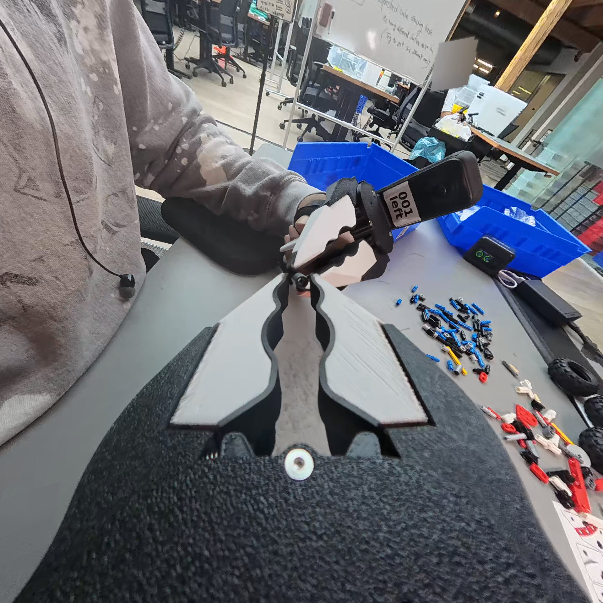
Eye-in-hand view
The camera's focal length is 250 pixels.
[request] Which is nearer to the camera, would you say: the point at (161, 143) or the point at (79, 317)?
[reply] The point at (79, 317) is in front.
[request] If I'm looking through this camera, how far away is the point at (185, 339)?
[reply] I'd estimate 24.1 centimeters.
[request] Depth check: is the point at (350, 321) in front of the point at (96, 78) from the camera's point of view? (Y/N)
[reply] Y.
[request] Please report the distance between the lens and the point at (497, 236).
[reply] That's 56.7 centimeters.
[request] If I'm looking through this camera, how far away is the point at (258, 68)?
[reply] Approximately 475.1 centimeters.
